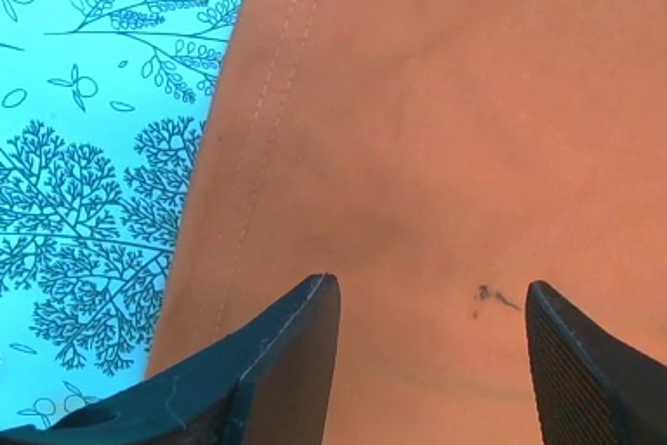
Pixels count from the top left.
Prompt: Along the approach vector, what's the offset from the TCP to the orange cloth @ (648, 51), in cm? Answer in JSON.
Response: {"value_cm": 8.5}

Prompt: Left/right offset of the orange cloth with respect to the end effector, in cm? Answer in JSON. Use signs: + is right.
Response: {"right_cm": 6.5}

